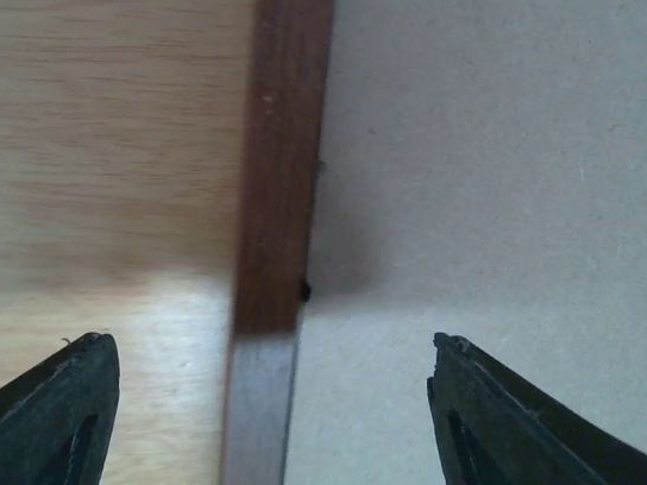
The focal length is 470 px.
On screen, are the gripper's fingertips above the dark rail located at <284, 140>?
no
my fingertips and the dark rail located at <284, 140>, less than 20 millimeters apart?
no
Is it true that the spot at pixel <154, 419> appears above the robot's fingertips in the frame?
no
